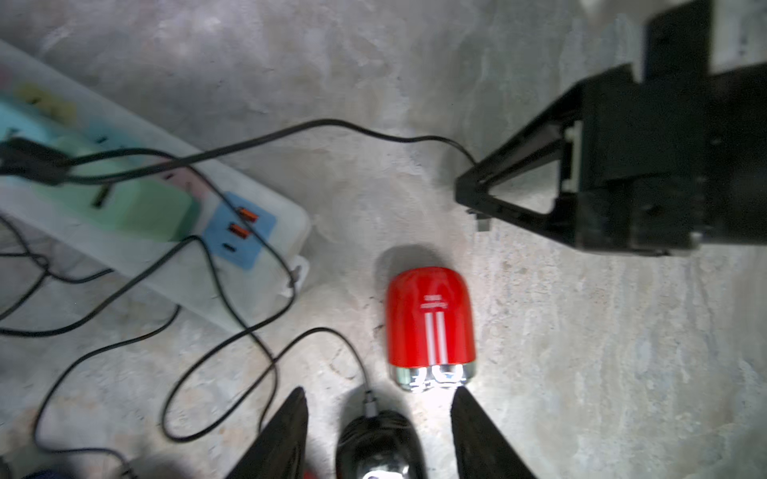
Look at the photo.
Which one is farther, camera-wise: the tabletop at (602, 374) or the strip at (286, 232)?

The tabletop lies farther out.

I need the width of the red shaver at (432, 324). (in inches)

That'd be about 2.1 inches.

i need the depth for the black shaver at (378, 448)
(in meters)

It's 0.156 meters away.

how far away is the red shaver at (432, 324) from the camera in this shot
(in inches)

Roughly 6.3 inches.

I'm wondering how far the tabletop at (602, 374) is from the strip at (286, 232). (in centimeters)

The distance is about 24.3 centimeters.

